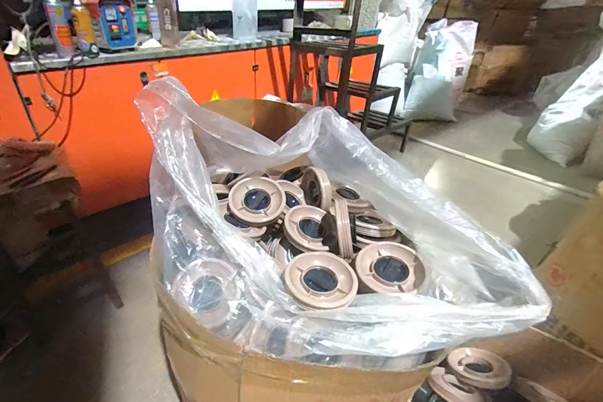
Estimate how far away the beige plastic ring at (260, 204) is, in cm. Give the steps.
Endpoints: (227, 202), (285, 202)
True size: about 13.1 cm
Apparent size = 285 - 227 = 58 px
Focal length: about 310 px
Distance = focal length * true size / apparent size = 310 * 13.1 / 58 = 70.0 cm
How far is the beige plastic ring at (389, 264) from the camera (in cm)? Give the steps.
Endpoints: (353, 267), (424, 267)
True size: about 13.6 cm
Apparent size = 424 - 353 = 71 px
Distance = focal length * true size / apparent size = 310 * 13.6 / 71 = 59.4 cm
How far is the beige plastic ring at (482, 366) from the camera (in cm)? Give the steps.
Endpoints: (447, 356), (511, 379)
True size: about 17.0 cm
Apparent size = sqrt((511 - 447)^2 + (379 - 356)^2) = 68 px
Distance = focal length * true size / apparent size = 310 * 17.0 / 68 = 77.5 cm
